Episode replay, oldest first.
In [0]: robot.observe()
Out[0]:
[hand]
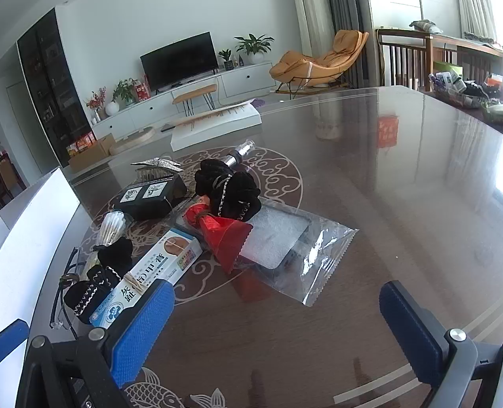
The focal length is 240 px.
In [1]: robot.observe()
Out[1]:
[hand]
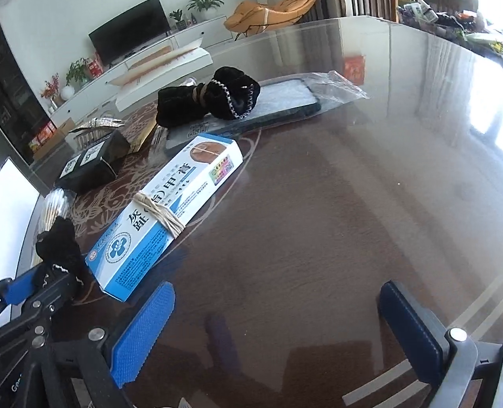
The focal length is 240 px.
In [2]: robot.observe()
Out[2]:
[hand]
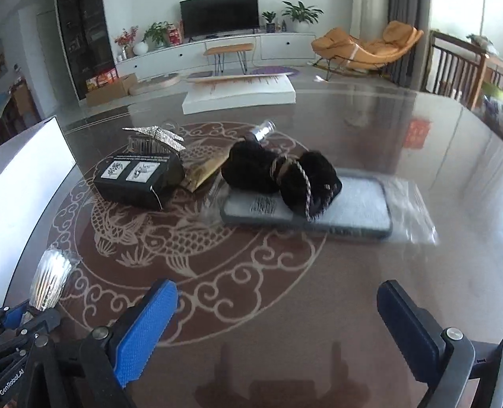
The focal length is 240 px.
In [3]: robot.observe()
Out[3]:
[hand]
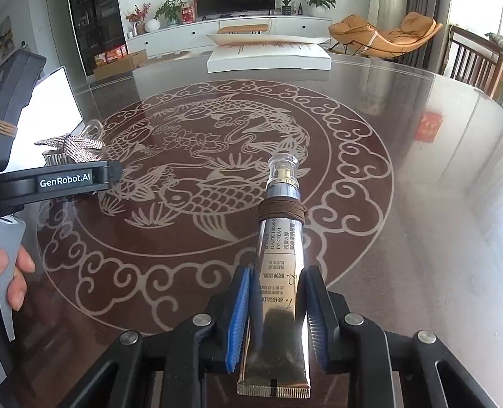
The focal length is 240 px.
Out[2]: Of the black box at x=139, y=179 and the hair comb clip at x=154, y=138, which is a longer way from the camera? The hair comb clip
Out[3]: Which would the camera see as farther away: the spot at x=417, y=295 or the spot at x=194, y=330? The spot at x=417, y=295
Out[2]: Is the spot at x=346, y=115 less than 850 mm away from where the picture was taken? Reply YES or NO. YES
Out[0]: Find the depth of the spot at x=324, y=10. Approximately 2034 mm
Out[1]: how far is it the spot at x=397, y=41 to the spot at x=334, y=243 Approximately 450 mm
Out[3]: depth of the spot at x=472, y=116 Approximately 269 mm
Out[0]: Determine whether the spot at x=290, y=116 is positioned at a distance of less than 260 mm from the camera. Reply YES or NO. NO
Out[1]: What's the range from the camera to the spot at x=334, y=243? Approximately 134 mm
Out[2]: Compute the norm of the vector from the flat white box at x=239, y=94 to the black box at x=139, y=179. Approximately 259 mm
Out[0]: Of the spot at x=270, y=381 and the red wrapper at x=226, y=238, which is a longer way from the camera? The red wrapper at x=226, y=238
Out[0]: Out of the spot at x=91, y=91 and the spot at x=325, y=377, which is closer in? The spot at x=325, y=377
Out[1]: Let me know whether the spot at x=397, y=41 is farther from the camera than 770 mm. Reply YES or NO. NO
